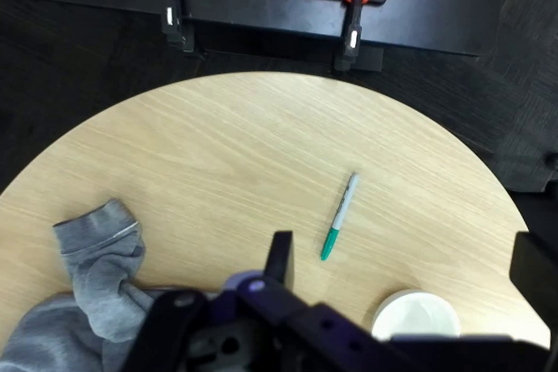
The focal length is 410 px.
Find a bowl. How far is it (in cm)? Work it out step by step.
Position in the image: (416, 314)
Edges: (373, 316), (455, 311)
Apparent span = √((455 − 373)² + (316 − 311)²) = 82 px
Real span ≈ 12.1 cm
Depth = focal length × real span ÷ apparent span = 410 × 12.1 ÷ 82 = 60.5 cm
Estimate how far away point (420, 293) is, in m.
0.580
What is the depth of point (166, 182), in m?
0.541
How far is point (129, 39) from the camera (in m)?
1.154
